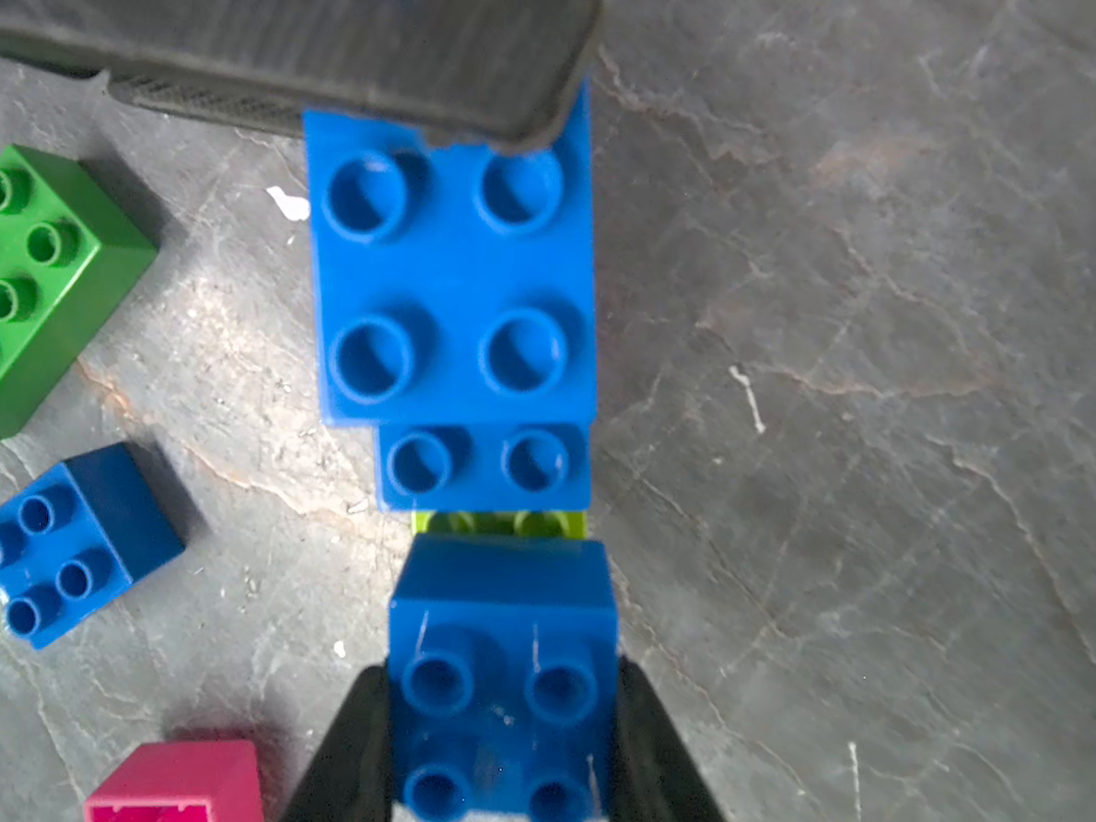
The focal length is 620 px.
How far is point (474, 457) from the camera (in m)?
0.080
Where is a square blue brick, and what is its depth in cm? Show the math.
Position in the image: (519, 465)
Opposite edges: (377, 466), (589, 467)
Span in pixels = √((589 - 377)² + (467 - 466)²) = 212 px
Real span ≈ 2.7 cm
Distance = focal length × real span / span in pixels = 620 × 2.7 / 212 = 7.9 cm
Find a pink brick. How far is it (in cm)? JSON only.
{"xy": [176, 815], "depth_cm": 14.5}
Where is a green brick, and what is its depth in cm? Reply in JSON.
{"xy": [40, 254], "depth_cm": 13.9}
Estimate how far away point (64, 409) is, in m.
0.163
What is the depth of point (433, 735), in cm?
8.6
